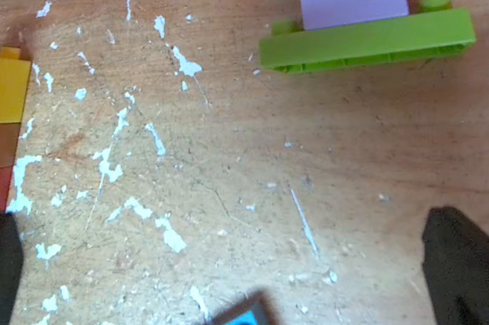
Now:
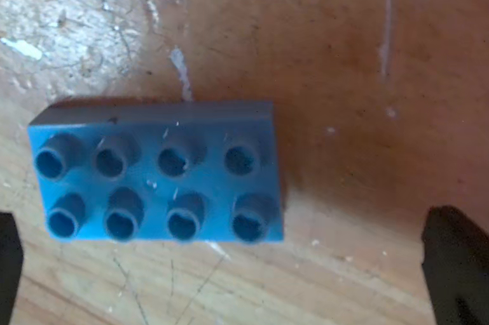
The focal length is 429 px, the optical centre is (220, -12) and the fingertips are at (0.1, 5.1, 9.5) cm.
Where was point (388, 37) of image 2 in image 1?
[306, 221]
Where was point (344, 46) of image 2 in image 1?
[284, 239]
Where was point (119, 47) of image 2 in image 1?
[161, 301]
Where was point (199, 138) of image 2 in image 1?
out of view
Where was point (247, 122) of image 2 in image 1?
[238, 324]
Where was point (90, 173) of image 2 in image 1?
out of view
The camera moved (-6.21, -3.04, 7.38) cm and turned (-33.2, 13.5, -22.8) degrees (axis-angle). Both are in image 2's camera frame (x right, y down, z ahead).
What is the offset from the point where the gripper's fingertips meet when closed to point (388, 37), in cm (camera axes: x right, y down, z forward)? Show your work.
Same point in image 1: (306, 221)
Lens distortion: small
Without the rotation = (306, 221) rotated by (33.2, -13.5, 22.8) degrees = (161, -49)
Shift in x = 161 − 388 = -227 px
Pixels from centre = 161 − 220 = -59 px
Depth = (focal length × move right − pixels from centre × move ahead) / shift = (429 × (-6.21) − (-59) × 7.38) / (-227) = (-2664.09 − (-435.42)) / (-227) = -2228.67 / (-227) = 9.8 cm
Right of the camera = (x − centre x) × depth / focal length = (388 − 220) × 9.8 / 429 = 3.8 cm
Down from the camera = (y − centre y) × depth / focal length = (37 − (-12)) × 9.8 / 429 = 1.1 cm
Offset = (right, down, depth) − fingertips = (3.8, 1.1, 9.8) − (0.1, 5.1, 9.5) = (3.7, -4.0, 0.3) cm
Would the fingertips close on that exact spot? no
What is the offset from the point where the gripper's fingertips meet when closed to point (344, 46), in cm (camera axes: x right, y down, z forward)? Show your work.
Same point in image 1: (284, 239)
Lens distortion: small
Without the rotation = (284, 239) rotated by (33.2, -13.5, 22.8) degrees = (137, -42)
Shift in x = 137 − 344 = -207 px
Pixels from centre = 137 − 220 = -83 px
Depth = (focal length × move right − pixels from centre × move ahead) / shift = (429 × (-6.21) − (-83) × 7.38) / (-207) = (-2664.09 − (-612.54)) / (-207) = -2051.55 / (-207) = 9.9 cm
Right of the camera = (x − centre x) × depth / focal length = (344 − 220) × 9.9 / 429 = 2.9 cm
Down from the camera = (y − centre y) × depth / focal length = (46 − (-12)) × 9.9 / 429 = 1.3 cm
Offset = (right, down, depth) − fingertips = (2.9, 1.3, 9.9) − (0.1, 5.1, 9.5) = (2.8, -3.8, 0.4) cm
Would the fingertips close on that exact spot? no
